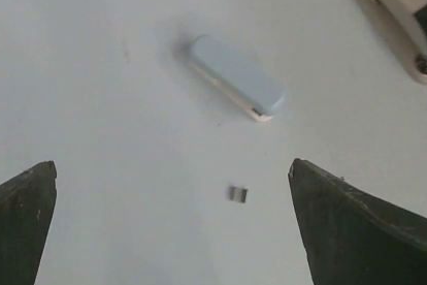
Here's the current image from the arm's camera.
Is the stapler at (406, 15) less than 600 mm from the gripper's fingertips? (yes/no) Yes.
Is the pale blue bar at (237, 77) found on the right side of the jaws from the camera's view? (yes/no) Yes.
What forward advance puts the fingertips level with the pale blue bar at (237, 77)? About 183 mm, forward only.
